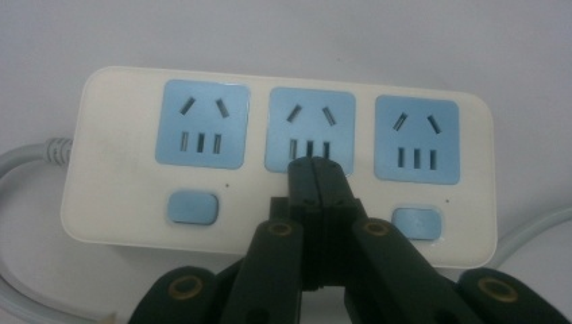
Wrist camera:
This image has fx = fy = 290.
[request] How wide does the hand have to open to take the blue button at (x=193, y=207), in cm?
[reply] about 1.1 cm
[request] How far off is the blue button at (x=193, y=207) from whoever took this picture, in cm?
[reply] about 10.3 cm
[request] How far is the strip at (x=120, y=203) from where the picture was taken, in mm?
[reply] about 105 mm
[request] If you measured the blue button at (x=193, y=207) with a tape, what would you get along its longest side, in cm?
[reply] about 1.8 cm
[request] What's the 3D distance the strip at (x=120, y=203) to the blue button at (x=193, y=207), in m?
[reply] about 0.027 m
